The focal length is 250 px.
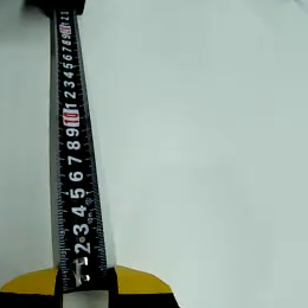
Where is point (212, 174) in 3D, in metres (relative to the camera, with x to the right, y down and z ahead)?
(0.041, 0.014, 0.171)

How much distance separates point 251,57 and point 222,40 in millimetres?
36

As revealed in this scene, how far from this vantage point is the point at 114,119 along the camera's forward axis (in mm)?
171

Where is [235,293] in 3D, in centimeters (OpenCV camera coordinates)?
(5.8, 8.8, 14.1)

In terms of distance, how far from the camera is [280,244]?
0.16 metres

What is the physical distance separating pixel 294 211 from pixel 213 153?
8.6cm

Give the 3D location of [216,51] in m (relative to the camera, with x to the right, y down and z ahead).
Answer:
(0.066, -0.099, 0.231)

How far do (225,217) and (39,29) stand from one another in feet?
0.74

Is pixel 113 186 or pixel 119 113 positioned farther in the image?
pixel 119 113

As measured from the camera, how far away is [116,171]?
0.16 meters

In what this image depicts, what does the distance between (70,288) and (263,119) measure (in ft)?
0.64

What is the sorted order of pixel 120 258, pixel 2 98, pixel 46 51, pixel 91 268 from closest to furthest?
pixel 91 268 → pixel 120 258 → pixel 2 98 → pixel 46 51

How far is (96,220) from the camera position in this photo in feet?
0.39

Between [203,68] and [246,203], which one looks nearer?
[246,203]

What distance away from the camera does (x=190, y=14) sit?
0.25 metres

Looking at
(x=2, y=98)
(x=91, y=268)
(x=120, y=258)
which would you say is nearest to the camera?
(x=91, y=268)

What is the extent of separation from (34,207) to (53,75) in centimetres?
10.0

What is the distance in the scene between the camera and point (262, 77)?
232 millimetres

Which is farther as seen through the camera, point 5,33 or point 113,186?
point 5,33

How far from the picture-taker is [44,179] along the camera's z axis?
14.2cm

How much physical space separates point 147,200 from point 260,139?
0.11 metres

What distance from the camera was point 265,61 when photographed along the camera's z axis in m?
0.25

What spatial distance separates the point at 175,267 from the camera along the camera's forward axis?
0.14 meters
